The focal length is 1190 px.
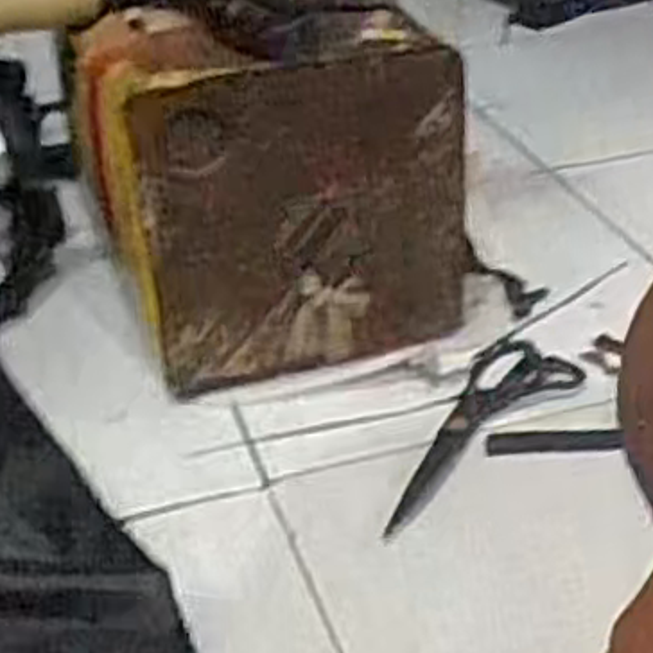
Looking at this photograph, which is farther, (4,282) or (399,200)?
(4,282)

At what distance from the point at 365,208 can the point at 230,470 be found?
8.01 inches

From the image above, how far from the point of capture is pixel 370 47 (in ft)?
2.64

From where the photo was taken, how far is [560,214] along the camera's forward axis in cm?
107.9

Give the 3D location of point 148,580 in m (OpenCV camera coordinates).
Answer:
(-0.103, 0.148, 0.696)

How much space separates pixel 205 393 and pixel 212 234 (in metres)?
0.12

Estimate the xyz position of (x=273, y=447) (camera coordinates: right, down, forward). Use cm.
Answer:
(-3.6, 8.3, 81.8)

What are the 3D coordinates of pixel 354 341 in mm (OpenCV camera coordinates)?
(21, 11, 878)

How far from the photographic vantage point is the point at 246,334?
0.85 meters

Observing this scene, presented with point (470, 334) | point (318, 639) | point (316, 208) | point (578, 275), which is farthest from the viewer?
point (578, 275)

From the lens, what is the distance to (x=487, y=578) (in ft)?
2.29

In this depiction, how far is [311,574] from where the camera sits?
707mm

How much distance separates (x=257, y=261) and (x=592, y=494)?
281 millimetres

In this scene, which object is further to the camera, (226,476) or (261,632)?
(226,476)

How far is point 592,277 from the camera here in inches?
39.51

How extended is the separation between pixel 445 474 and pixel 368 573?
102mm

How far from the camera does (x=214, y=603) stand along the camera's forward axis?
68.4 centimetres

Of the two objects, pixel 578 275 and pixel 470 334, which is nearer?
pixel 470 334

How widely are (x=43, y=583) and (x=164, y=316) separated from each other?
0.22 metres

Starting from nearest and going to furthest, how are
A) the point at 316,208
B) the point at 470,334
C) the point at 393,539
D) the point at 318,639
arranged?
the point at 318,639 → the point at 393,539 → the point at 316,208 → the point at 470,334

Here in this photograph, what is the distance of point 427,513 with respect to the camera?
745mm

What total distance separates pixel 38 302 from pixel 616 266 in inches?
18.85

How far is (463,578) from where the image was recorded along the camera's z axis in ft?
2.30
